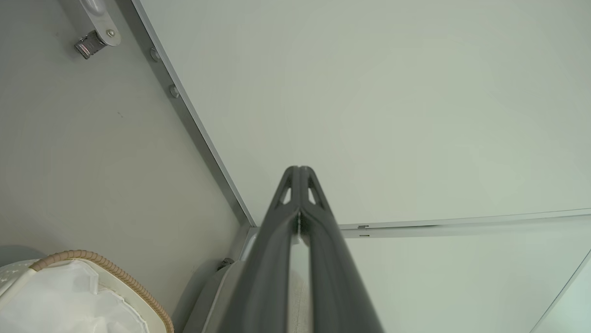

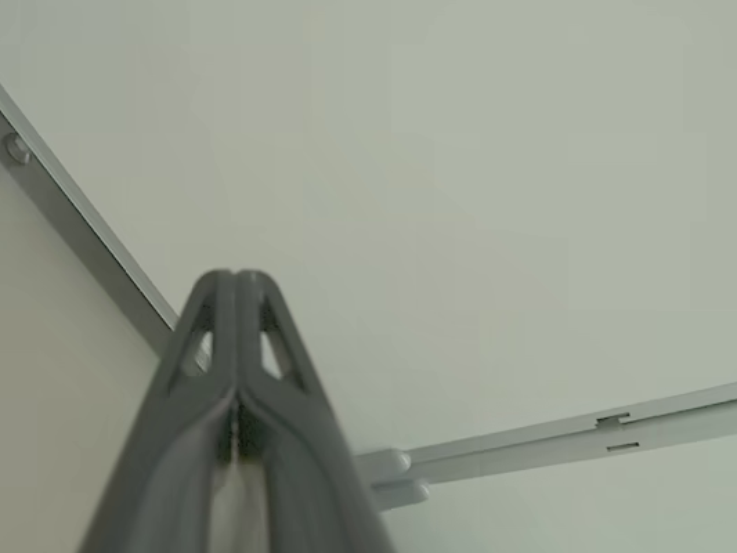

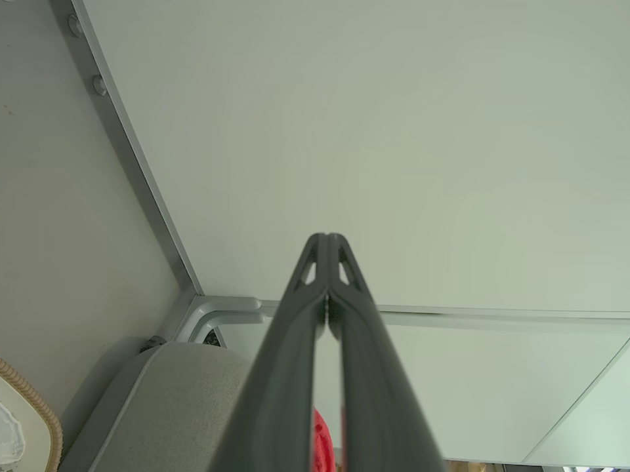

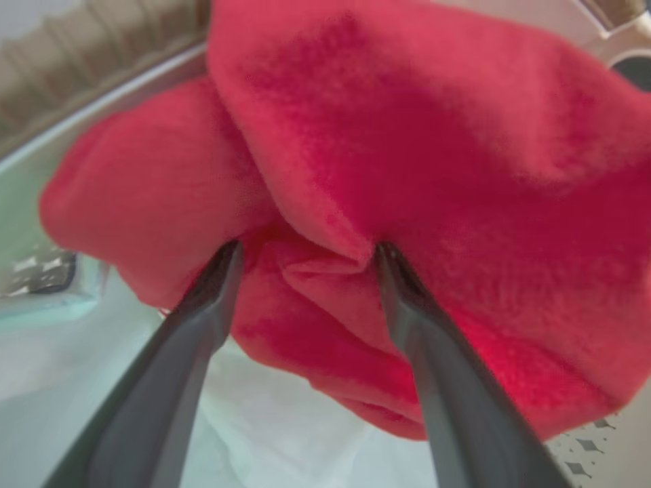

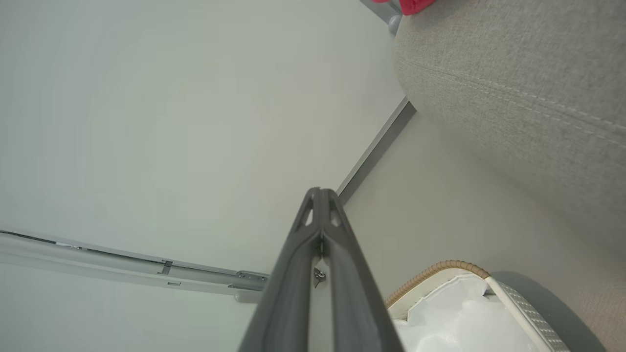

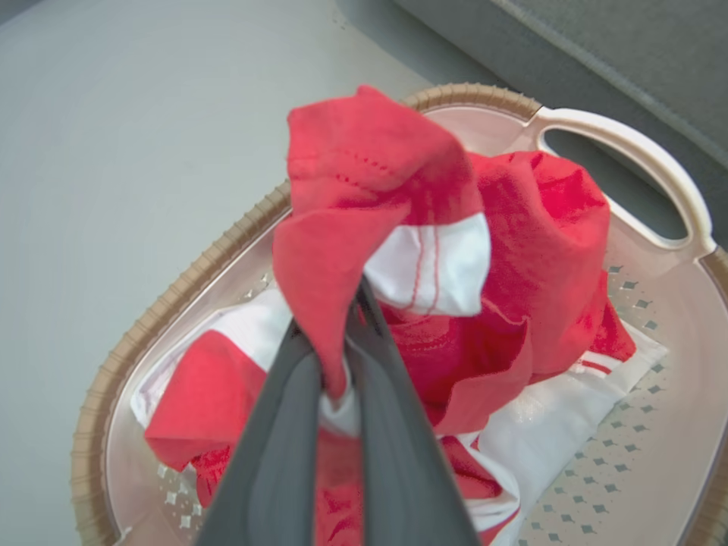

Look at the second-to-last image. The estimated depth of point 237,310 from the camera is 29 in.
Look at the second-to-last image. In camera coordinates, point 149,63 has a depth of 19 in.
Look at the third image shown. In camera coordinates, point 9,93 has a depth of 17 in.
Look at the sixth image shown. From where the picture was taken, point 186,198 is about 12 in away.
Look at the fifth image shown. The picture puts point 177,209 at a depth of 27 in.
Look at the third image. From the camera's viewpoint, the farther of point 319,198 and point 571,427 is point 571,427.
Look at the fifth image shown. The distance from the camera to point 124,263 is 28 in.
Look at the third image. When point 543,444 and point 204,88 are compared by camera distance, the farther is point 543,444.
